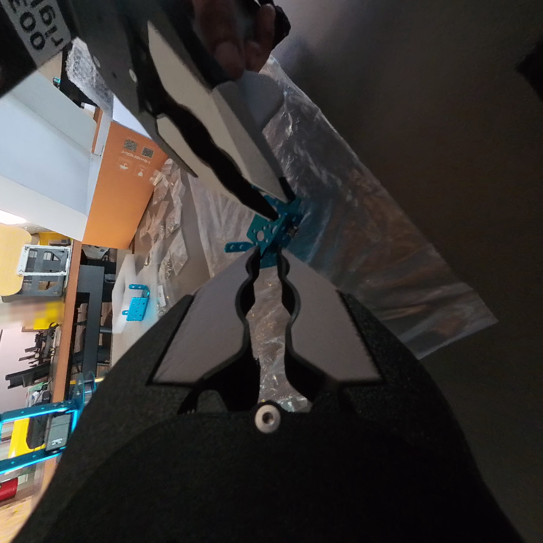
Input: Is the surface at (330, 196) or the surface at (418, 228) the nearer one?
A. the surface at (330, 196) B. the surface at (418, 228)
Output: B
Input: Is the orange box located at (123, 188) or the dark table located at (440, 117) the nearer one?
A. the orange box B. the dark table
Output: B
Input: Is the surface at (131, 19) or the surface at (25, 474) the nearer one?
A. the surface at (131, 19) B. the surface at (25, 474)
Output: A
Input: Is the surface at (87, 531) or the blue perforated metal bracket assembly located at (265, 233) the nearer one?
A. the blue perforated metal bracket assembly located at (265, 233) B. the surface at (87, 531)
Output: B
Input: Is the surface at (17, 347) or the surface at (490, 528) the nearer one?
A. the surface at (17, 347) B. the surface at (490, 528)
Output: B
